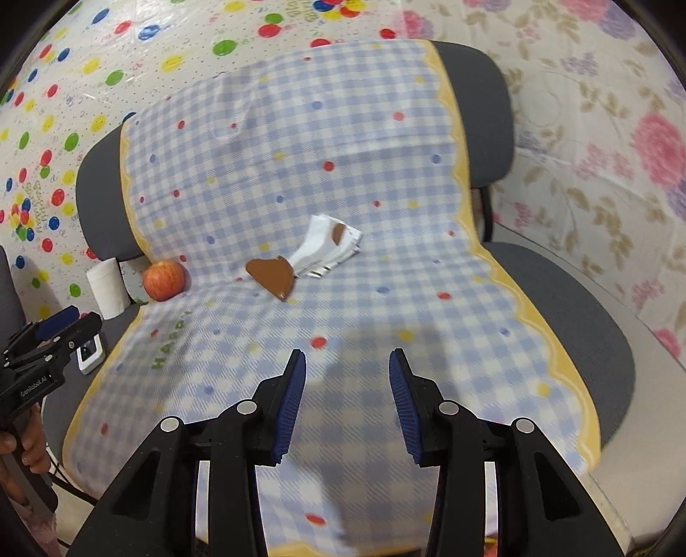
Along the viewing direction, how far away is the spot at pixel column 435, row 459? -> 6.3 centimetres.
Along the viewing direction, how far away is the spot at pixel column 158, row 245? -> 39.1 centimetres.
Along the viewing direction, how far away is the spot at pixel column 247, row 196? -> 36.5 centimetres.
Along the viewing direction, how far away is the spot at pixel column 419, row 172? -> 35.8 centimetres.
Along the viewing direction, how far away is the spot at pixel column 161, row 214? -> 35.6 centimetres.
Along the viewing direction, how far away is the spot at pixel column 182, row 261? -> 42.1 centimetres.
